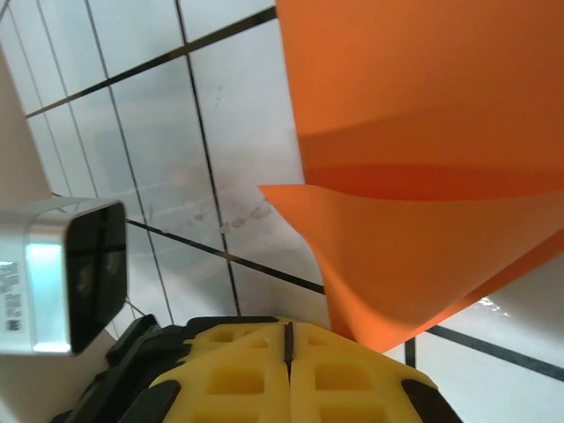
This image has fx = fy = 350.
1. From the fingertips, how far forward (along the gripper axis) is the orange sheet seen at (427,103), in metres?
0.023
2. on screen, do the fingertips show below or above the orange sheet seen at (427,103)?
below
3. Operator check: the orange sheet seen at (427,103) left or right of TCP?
right
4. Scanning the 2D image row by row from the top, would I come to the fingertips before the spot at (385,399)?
yes
